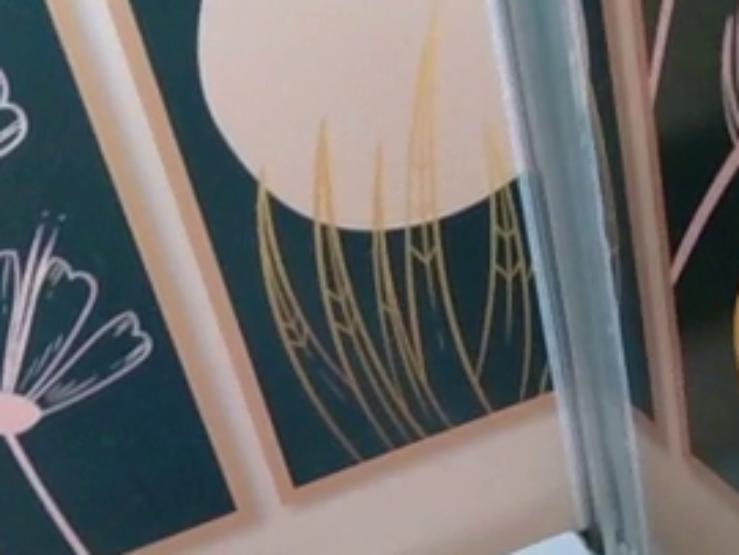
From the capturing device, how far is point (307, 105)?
2.215 ft

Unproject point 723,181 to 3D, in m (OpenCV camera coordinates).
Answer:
(0.184, -0.049, 0.565)

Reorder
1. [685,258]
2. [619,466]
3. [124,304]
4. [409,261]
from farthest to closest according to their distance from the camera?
[619,466] → [409,261] → [124,304] → [685,258]

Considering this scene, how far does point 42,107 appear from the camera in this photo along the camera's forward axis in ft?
2.064

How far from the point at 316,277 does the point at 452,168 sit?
0.115m

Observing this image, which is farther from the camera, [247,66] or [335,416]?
[335,416]

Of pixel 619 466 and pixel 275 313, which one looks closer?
pixel 275 313

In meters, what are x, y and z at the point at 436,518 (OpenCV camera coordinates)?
(0.051, 0.184, 0.813)

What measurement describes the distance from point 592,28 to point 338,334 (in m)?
0.255

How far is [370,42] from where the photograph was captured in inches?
26.52

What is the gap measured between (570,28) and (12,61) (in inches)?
12.77

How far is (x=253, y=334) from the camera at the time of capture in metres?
0.717

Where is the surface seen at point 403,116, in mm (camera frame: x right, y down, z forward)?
(22, -100, 695)

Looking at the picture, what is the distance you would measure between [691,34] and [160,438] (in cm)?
41.5

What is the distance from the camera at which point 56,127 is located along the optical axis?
0.635m

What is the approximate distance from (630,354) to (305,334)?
227 mm

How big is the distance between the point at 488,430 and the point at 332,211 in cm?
21.5

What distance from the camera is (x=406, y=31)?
677 mm

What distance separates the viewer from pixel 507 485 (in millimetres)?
823

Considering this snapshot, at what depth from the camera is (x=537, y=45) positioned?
0.678m

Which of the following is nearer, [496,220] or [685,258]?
[685,258]

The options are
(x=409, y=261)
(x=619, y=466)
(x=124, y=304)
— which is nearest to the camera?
(x=124, y=304)

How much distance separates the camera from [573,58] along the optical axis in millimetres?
675
